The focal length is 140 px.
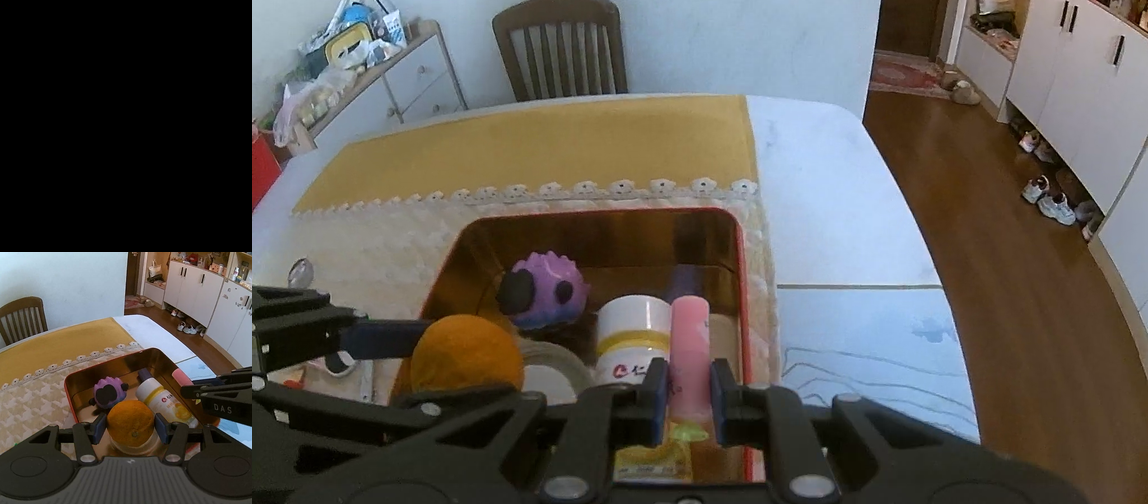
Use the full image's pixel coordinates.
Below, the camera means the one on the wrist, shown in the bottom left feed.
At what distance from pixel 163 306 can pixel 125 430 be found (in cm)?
268.4

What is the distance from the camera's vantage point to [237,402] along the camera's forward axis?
0.080 m

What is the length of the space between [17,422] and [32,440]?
0.215 m

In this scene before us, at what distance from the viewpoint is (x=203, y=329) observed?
1.810 meters

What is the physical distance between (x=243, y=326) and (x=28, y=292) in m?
2.095

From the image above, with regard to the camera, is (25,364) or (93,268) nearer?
(25,364)

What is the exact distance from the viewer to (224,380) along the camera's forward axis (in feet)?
0.509

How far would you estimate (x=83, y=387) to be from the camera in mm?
248

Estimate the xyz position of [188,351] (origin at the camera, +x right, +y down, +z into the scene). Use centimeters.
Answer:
(17.6, -7.4, 37.9)

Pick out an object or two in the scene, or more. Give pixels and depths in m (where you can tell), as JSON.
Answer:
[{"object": "purple spiky toy", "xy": [109, 392], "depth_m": 0.208}, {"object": "red tin box", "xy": [69, 391]}, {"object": "cream patterned cloth", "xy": [25, 399], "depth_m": 0.246}, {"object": "white bottle", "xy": [161, 396], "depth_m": 0.209}]

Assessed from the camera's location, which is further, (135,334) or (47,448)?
(135,334)

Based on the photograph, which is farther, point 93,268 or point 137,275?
point 137,275

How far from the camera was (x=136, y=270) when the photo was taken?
2.322m

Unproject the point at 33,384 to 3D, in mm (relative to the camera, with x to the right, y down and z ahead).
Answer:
(-204, 13, 272)

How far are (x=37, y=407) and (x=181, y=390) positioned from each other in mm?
255

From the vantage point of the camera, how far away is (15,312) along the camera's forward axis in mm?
721

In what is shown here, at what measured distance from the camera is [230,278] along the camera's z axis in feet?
3.550

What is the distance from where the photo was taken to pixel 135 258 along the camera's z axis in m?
2.102
